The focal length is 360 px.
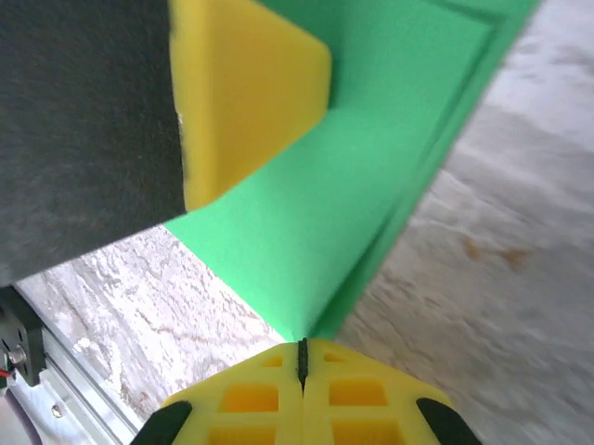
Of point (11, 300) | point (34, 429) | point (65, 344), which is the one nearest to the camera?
point (65, 344)

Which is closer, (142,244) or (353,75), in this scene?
(353,75)

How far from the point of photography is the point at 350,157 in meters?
0.083

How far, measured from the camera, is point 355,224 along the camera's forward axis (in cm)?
8.7

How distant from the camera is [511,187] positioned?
0.217ft

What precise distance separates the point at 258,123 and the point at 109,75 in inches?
0.93

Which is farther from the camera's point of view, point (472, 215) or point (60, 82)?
point (472, 215)

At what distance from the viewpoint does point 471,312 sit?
7.6 centimetres

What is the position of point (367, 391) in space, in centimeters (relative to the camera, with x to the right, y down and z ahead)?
(1.4, 3.4, 7.2)

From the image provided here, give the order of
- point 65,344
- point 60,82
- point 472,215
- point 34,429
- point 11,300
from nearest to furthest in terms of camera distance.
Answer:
point 60,82 → point 472,215 → point 65,344 → point 11,300 → point 34,429

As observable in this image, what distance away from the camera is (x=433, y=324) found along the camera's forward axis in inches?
3.22

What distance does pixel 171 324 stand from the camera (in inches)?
5.85

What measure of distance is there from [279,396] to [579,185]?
0.209ft

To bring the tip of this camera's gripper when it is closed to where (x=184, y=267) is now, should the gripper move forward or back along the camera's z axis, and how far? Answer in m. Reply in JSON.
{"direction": "forward", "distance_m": 0.039}

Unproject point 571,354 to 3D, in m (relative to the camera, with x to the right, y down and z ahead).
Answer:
(0.051, 0.025, 0.067)

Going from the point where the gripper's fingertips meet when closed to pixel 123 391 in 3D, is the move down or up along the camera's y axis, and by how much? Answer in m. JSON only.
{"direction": "down", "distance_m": 0.057}

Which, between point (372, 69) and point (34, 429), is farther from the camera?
point (34, 429)

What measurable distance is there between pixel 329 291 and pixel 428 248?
0.097 feet

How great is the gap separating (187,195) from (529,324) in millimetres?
69

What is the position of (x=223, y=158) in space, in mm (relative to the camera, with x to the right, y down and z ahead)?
(-12, -10, 59)

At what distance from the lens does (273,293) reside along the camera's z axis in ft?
0.358

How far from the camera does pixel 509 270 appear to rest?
0.229 ft

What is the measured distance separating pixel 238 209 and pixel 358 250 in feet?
0.130

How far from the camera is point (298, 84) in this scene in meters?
0.068

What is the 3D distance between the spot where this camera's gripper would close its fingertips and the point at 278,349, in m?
0.011

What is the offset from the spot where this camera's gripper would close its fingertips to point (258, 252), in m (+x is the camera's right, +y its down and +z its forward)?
(-0.013, -0.027, 0.015)
